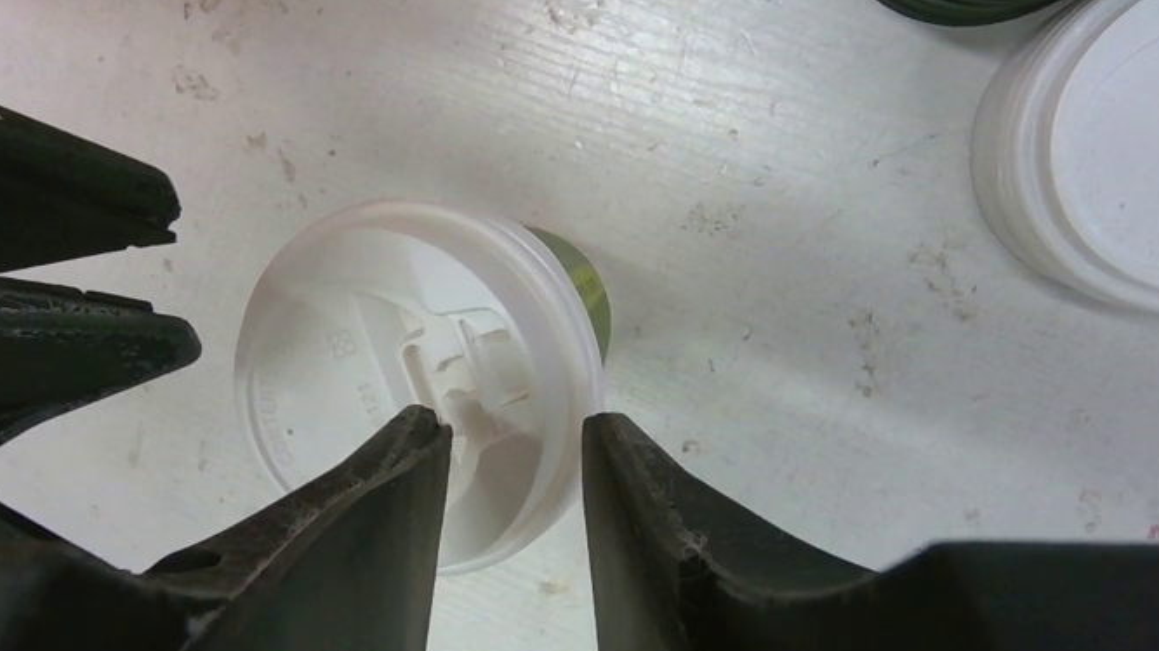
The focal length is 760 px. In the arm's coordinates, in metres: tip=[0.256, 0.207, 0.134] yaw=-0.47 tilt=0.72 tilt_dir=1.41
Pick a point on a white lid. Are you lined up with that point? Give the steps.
White lid: at (416, 304)
Where the gripper would land if it went straight down: (516, 415)
Error right in the picture ~ -0.021 m
Error up in the picture ~ 0.022 m
Picture right, in the arm's axes = (cos(yaw), sin(yaw)) = (cos(-0.47), sin(-0.47)) = (0.892, -0.453)
Picture up, in the arm's axes = (-sin(yaw), cos(yaw)) = (0.453, 0.892)
Move = error right * picture right + error up * picture up = -0.021 * (0.892, -0.453) + 0.022 * (0.453, 0.892) = (-0.009, 0.029) m
Target = tip + move = (0.256, 0.207) + (-0.009, 0.029) = (0.247, 0.236) m
Length of the move = sqrt((-0.009)**2 + 0.029**2) = 0.030 m
Lined up (within 0.02 m)? 0.030 >= 0.02, so no
